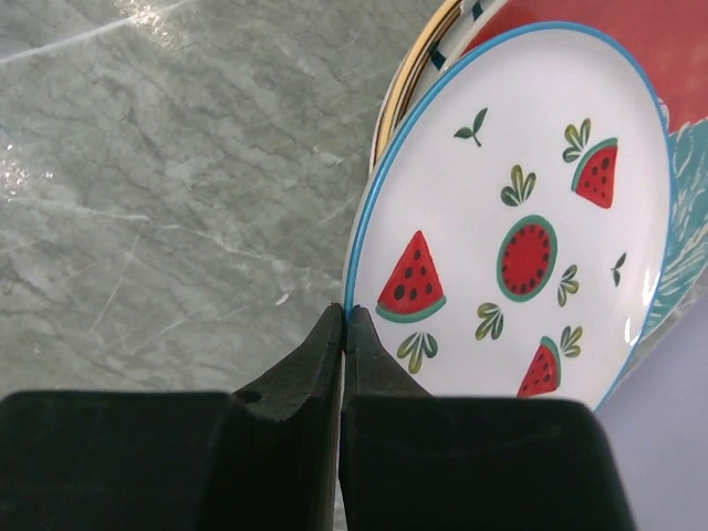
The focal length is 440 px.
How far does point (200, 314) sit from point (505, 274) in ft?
0.53

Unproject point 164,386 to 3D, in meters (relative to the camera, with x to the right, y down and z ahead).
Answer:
(-0.111, 0.069, 0.243)

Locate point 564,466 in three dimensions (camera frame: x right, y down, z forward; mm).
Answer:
(14, 14, 31)

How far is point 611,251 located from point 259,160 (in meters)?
0.19

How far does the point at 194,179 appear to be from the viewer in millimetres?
222

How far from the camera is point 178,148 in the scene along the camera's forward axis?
21.6 centimetres

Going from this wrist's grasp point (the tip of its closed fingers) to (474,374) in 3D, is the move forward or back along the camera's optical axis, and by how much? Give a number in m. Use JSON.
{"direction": "forward", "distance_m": 0.056}

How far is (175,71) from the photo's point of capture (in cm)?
20.7

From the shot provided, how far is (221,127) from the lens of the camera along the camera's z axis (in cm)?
21.9

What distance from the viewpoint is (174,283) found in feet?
0.76

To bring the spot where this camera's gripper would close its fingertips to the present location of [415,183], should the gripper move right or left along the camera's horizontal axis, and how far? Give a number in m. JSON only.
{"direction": "right", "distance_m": 0.025}

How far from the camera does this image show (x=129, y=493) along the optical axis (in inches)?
1.17

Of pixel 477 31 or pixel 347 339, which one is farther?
pixel 477 31

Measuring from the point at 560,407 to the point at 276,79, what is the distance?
0.732 feet

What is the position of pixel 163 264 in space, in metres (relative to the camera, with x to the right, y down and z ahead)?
(-0.104, 0.001, 0.227)

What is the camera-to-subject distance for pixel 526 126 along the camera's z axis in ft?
0.59

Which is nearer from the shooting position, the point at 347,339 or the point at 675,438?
the point at 347,339

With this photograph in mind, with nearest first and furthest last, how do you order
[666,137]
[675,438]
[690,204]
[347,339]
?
[347,339] < [666,137] < [690,204] < [675,438]

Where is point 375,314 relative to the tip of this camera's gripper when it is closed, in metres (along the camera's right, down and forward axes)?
(0.010, 0.001, 0.013)

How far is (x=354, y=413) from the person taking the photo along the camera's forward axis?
1.33 inches

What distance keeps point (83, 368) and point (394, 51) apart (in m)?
0.24

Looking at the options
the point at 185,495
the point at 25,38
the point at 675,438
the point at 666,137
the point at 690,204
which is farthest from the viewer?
the point at 675,438

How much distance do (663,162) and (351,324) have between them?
208 millimetres

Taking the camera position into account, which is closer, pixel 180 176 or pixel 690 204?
pixel 180 176

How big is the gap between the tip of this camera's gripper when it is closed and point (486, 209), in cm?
7.8

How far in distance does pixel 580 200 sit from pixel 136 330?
9.35 inches

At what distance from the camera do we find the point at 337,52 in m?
0.23
